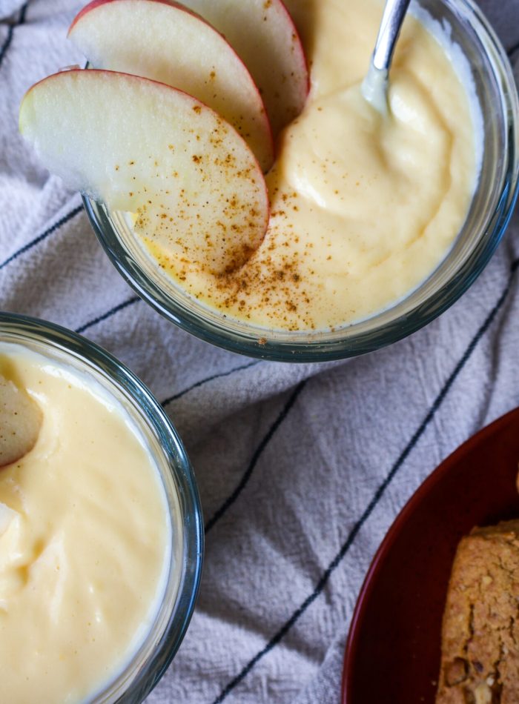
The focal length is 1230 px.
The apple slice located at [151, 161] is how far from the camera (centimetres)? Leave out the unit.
28.2

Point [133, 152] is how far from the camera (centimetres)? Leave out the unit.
28.1

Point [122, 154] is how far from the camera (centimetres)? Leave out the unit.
28.0

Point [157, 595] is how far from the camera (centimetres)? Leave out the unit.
30.4

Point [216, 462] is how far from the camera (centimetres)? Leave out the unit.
34.0

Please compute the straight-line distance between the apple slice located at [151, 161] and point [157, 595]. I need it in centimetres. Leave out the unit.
10.6

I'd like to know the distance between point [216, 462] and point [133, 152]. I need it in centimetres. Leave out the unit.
9.8

